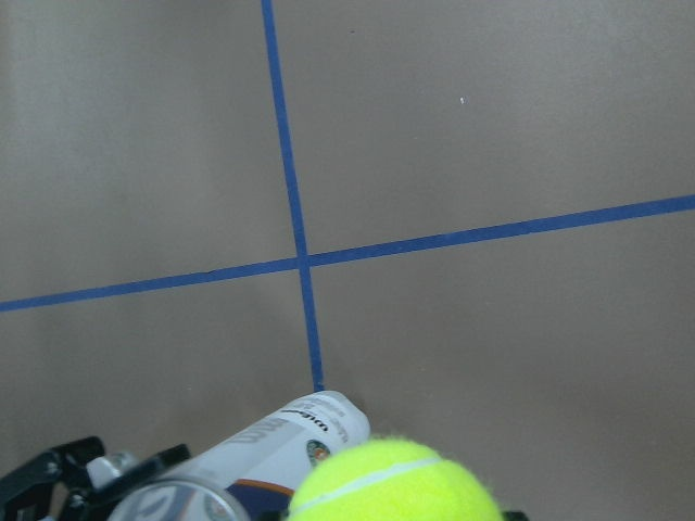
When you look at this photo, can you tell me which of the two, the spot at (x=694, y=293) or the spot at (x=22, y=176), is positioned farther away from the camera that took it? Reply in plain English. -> Between the spot at (x=22, y=176) and the spot at (x=694, y=293), the one that lies farther from the camera is the spot at (x=22, y=176).
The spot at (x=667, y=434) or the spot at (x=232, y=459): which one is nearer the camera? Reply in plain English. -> Of the spot at (x=232, y=459) and the spot at (x=667, y=434), the one nearer the lens is the spot at (x=232, y=459).
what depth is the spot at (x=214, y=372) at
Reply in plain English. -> The distance between the lens and the spot at (x=214, y=372) is 456 millimetres.
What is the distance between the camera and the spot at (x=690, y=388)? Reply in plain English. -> The spot at (x=690, y=388) is at a depth of 346 millimetres.
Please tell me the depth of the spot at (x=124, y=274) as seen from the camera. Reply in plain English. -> Seen from the camera, the spot at (x=124, y=274) lies at a depth of 487 millimetres.
